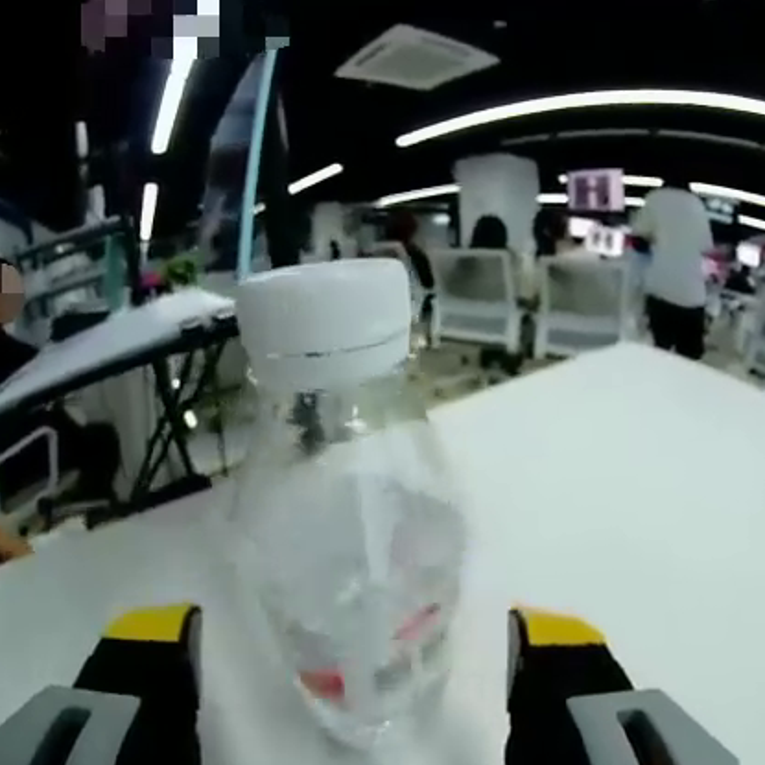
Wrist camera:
in the photo, does the bottle near (x=349, y=524) have to go down or up to get to the white cap near (x=327, y=323)? Answer in JSON.
=> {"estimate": "up"}
With the gripper fingers opening to 0.05 m, is the white cap near (x=327, y=323) narrow enough to fit between them? Answer in JSON.
=> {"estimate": true}
